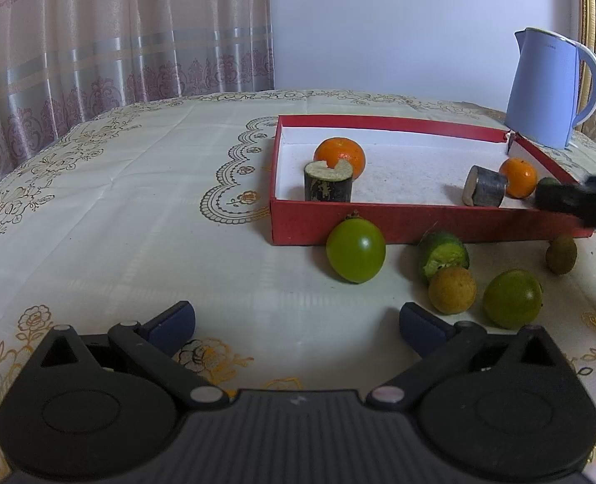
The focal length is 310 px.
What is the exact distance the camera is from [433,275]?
6.02 inches

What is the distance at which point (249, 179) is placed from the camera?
272 mm

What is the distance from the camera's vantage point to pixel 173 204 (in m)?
0.239

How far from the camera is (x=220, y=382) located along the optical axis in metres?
0.122

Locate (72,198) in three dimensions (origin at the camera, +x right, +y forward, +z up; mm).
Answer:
(-230, 254, 42)

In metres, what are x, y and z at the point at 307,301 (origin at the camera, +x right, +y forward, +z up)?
(0.005, 0.161, -0.031)

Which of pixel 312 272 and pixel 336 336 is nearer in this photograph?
pixel 336 336

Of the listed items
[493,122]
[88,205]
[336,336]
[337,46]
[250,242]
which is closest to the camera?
[336,336]

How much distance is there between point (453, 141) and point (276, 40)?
109.2 cm

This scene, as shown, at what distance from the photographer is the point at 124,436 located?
43 millimetres

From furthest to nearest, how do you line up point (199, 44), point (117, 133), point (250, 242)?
1. point (199, 44)
2. point (117, 133)
3. point (250, 242)

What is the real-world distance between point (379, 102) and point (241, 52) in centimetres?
82.5

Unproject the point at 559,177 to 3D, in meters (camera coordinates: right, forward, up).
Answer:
(0.289, 0.247, 0.068)

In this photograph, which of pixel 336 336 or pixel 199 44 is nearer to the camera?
pixel 336 336

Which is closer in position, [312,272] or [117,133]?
[312,272]

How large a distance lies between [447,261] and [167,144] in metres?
0.345

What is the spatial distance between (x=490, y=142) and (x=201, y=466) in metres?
0.424

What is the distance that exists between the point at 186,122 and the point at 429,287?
41.5 cm

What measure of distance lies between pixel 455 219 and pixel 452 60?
41.07 inches

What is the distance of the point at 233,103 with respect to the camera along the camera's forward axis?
0.504 m

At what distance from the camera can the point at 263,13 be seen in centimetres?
102.5

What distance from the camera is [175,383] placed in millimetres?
65

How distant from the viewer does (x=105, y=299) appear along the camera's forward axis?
157 millimetres
